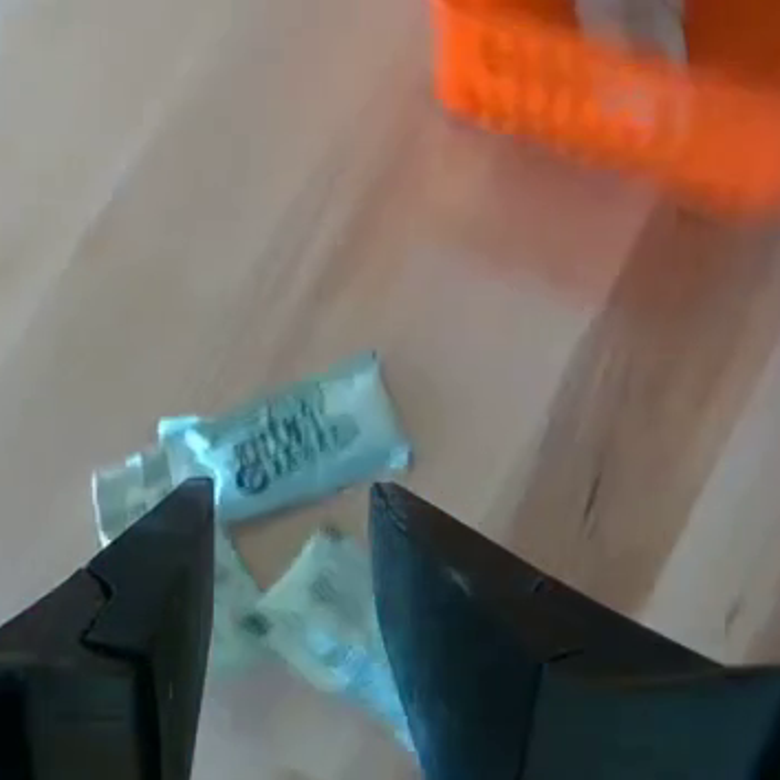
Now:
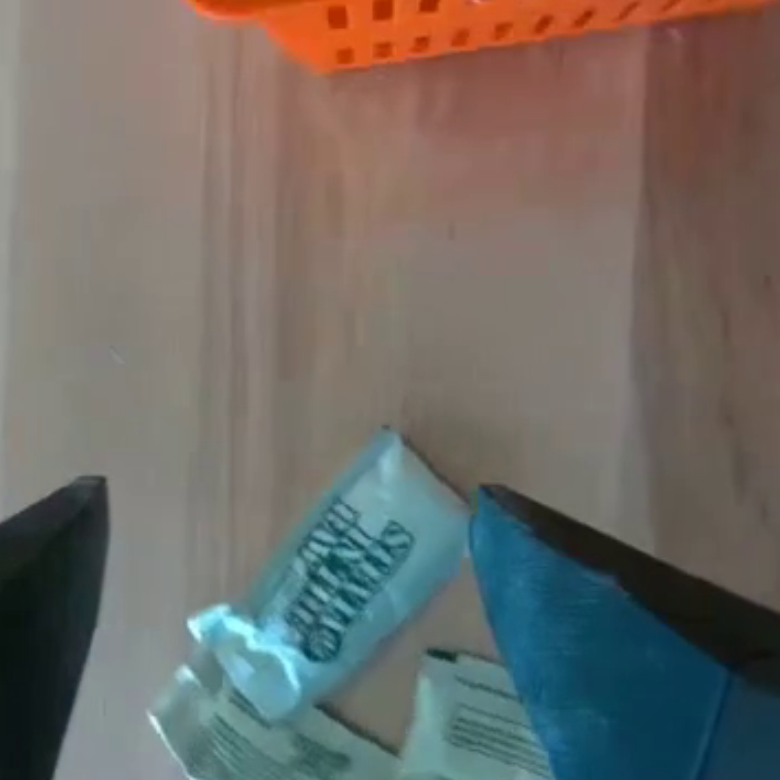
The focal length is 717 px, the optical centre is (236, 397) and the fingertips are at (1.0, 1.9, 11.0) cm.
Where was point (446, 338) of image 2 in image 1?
[439, 320]
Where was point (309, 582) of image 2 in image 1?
[267, 431]
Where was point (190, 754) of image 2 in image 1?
[108, 519]
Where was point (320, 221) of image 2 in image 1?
[392, 209]
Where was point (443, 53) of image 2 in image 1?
[532, 141]
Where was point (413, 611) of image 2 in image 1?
[328, 489]
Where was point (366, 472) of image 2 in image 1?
[344, 378]
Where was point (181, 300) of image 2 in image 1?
[270, 212]
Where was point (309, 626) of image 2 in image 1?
[249, 463]
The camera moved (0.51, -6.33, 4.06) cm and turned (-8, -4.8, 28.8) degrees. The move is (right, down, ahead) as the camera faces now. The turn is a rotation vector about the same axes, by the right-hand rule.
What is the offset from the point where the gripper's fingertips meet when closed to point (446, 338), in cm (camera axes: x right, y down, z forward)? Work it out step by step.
In image 1: (439, 320)
Lens distortion: small
Without the rotation = (439, 320) rotated by (8, 4.8, -28.8) degrees = (419, 107)
Shift in y = 107 - 338 = -231 px
Pixels from centre = 107 - 397 = -290 px
Depth = (focal length * move down - pixels from centre * move ahead) / shift = (717 * (-6.33) - (-290) * 4.06) / (-231) = (-4538.61 - (-1177.4)) / (-231) = -3361.21 / (-231) = 14.6 cm
Right of the camera = (x - centre x) * depth / focal length = (446 - 236) * 14.6 / 717 = 4.3 cm
Down from the camera = (y - centre y) * depth / focal length = (338 - 397) * 14.6 / 717 = -1.2 cm
From the fingertips = (right, down, depth) - fingertips = (4.3, -1.2, 14.6) - (1.0, 1.9, 11.0) = (3.3, -3.1, 3.6) cm
Between the fingers? no
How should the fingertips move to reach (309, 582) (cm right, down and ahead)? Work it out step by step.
In image 1: (267, 431)
Lens distortion: small
Without the rotation = (267, 431) rotated by (8, 4.8, -28.8) degrees = (313, 300)
Shift in y = 300 - 582 = -282 px
Pixels from centre = 300 - 397 = -97 px
Depth = (focal length * move down - pixels from centre * move ahead) / shift = (717 * (-6.33) - (-97) * 4.06) / (-282) = (-4538.61 - (-393.82)) / (-282) = -4144.79 / (-282) = 14.7 cm
Right of the camera = (x - centre x) * depth / focal length = (309 - 236) * 14.7 / 717 = 1.5 cm
Down from the camera = (y - centre y) * depth / focal length = (582 - 397) * 14.7 / 717 = 3.8 cm
From the fingertips = (right, down, depth) - fingertips = (1.5, 3.8, 14.7) - (1.0, 1.9, 11.0) = (0.5, 1.9, 3.7) cm
Between the fingers? no
